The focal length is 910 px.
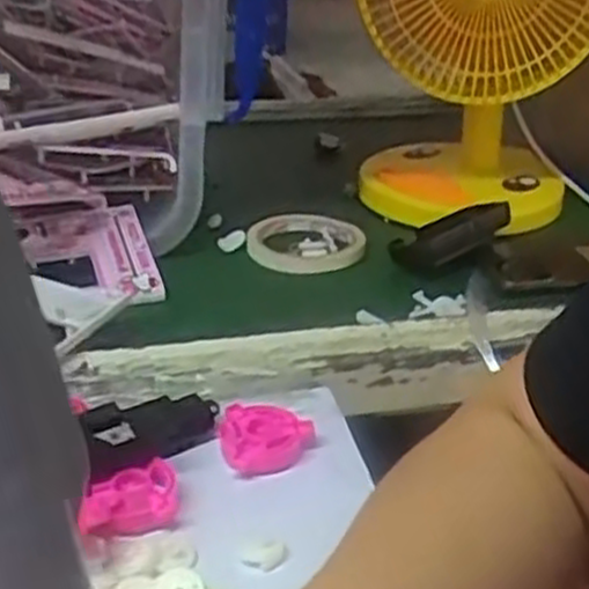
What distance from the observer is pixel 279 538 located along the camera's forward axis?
0.470 m

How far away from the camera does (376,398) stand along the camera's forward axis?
24.41 inches

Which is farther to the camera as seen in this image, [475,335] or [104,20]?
[104,20]

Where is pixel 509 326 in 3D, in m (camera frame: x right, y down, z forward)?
(0.153, 0.023, 0.642)

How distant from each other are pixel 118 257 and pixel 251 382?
20.1 cm

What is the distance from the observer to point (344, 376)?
2.000 ft

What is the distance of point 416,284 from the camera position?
73.8cm

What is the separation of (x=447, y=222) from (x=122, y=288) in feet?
0.939

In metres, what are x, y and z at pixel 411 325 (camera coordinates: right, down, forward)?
(0.083, 0.022, 0.642)

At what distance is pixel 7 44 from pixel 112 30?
9.4cm

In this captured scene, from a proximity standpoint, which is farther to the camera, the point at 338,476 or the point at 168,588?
the point at 338,476

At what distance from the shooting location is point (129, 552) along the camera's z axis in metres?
0.459

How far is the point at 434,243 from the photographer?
2.410ft

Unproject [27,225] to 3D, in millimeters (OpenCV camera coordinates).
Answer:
(-211, -54, 737)

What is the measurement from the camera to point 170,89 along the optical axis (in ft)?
2.976

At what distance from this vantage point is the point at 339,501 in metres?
0.501

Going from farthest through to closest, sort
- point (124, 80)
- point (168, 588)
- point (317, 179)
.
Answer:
point (317, 179) → point (124, 80) → point (168, 588)

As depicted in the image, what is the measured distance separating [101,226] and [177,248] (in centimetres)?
6.4

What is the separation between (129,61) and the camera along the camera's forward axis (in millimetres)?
828

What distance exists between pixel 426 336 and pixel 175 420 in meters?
0.191

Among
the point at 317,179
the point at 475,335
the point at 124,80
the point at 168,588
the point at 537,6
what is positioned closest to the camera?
the point at 168,588

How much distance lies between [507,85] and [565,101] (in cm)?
21.9

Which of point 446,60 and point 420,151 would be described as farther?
point 420,151
